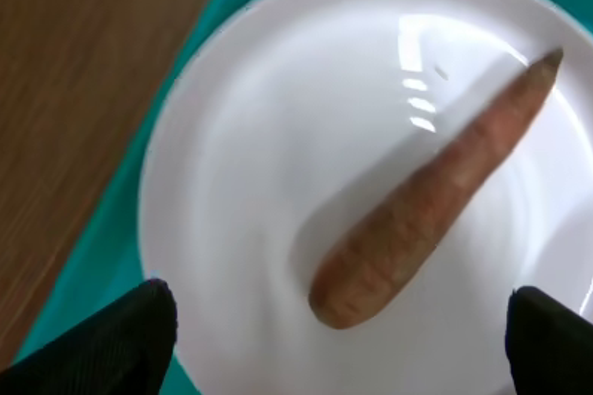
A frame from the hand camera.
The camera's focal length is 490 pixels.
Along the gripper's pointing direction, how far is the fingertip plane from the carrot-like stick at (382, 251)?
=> 0.06 meters.
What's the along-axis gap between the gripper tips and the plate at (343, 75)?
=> 0.11 meters.
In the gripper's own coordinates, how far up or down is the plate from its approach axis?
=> Up 0.01 meters.
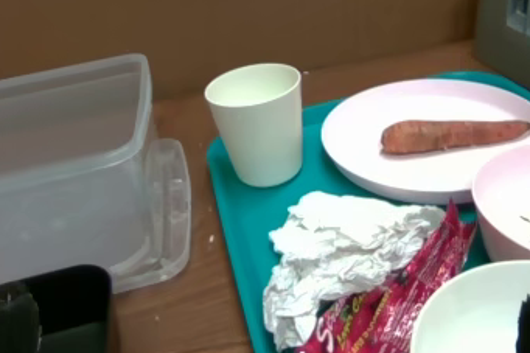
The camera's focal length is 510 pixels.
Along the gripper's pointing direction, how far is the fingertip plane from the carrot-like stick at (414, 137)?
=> 0.29 meters.
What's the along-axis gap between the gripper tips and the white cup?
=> 0.27 meters.
